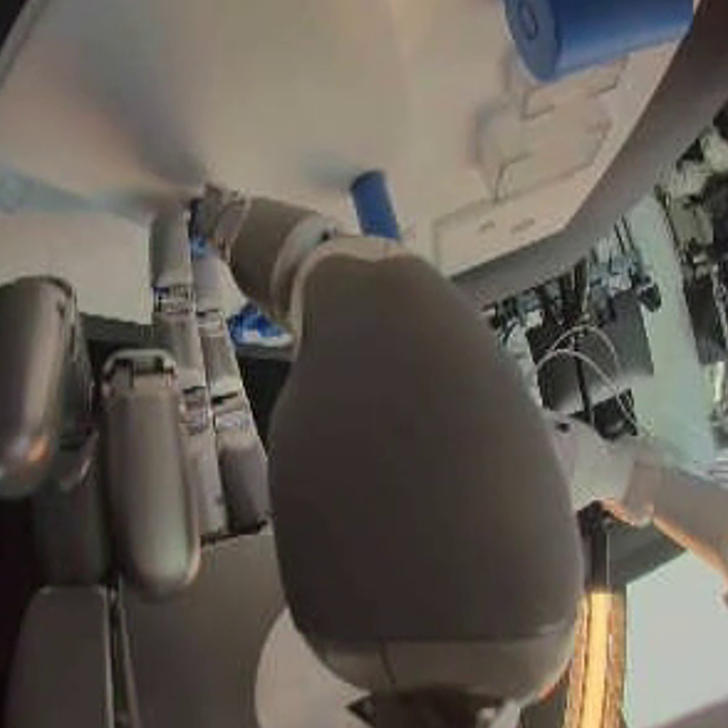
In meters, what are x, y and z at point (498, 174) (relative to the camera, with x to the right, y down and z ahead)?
(0.072, -0.075, 0.157)

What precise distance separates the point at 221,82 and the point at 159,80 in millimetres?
19

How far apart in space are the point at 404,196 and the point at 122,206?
5.81 inches

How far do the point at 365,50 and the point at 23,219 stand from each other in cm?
14.4

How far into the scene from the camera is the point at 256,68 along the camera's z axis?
8.0cm

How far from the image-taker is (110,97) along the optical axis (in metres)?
0.061

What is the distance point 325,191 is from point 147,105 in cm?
9.1

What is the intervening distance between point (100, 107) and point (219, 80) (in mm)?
36

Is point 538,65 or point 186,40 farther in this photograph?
point 538,65

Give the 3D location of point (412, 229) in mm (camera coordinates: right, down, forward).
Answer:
(35, -74, 227)

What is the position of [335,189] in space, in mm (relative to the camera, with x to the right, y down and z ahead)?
(-12, -67, 151)

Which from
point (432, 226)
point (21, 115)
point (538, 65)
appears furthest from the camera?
point (432, 226)

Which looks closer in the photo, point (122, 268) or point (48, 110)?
point (48, 110)

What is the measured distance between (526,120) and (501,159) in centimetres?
2.4

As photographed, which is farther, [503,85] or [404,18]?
[503,85]

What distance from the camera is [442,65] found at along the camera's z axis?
0.104 m

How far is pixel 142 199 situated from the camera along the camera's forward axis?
101 millimetres

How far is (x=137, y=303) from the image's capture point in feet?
0.625

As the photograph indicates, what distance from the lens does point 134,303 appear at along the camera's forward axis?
0.189 meters

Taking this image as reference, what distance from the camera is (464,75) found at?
11.2 centimetres

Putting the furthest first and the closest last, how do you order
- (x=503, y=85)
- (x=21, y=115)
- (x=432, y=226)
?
(x=432, y=226)
(x=503, y=85)
(x=21, y=115)

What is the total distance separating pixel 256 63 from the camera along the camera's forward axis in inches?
3.09

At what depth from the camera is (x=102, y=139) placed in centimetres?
7.0
